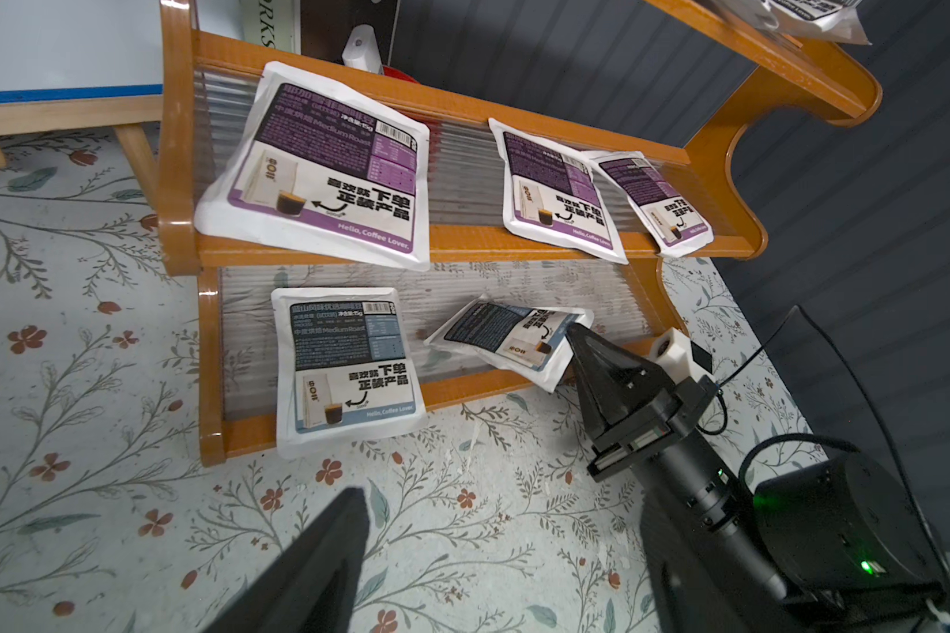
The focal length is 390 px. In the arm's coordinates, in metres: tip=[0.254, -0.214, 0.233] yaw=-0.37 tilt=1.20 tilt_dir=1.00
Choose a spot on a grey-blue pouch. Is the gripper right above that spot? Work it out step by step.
Grey-blue pouch: pixel (504, 334)
Spot straight below the gripper: (341, 577)
Offset right in the image ≈ 0.079 m
Offset up in the image ≈ 0.152 m
Image right, in the arm's axes = (cos(yaw), sin(yaw)) = (cos(-0.37), sin(-0.37)) = (0.932, -0.362)
Image up, in the arm's axes = (-sin(yaw), cos(yaw)) = (0.362, 0.932)
Move = offset right * image right + offset up * image up = 0.079 * (0.932, -0.362) + 0.152 * (0.362, 0.932) = (0.129, 0.113) m
Goal = tip + move = (0.254, -0.214) + (0.129, 0.113) = (0.383, -0.101) m
Length of the move = sqrt(0.129^2 + 0.113^2) = 0.171 m
Lined up (within 0.02 m)? 0.171 >= 0.02, so no
